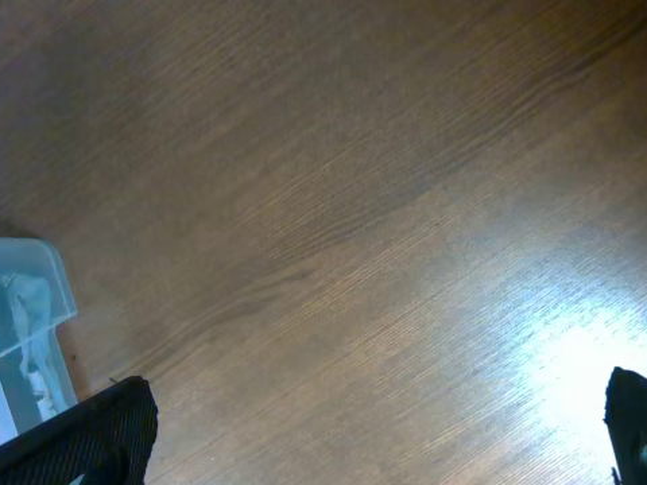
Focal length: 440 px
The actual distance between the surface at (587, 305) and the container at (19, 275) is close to 47.7 cm.
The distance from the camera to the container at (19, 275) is 38.1 cm.
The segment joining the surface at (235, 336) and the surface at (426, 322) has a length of 16.2 cm.
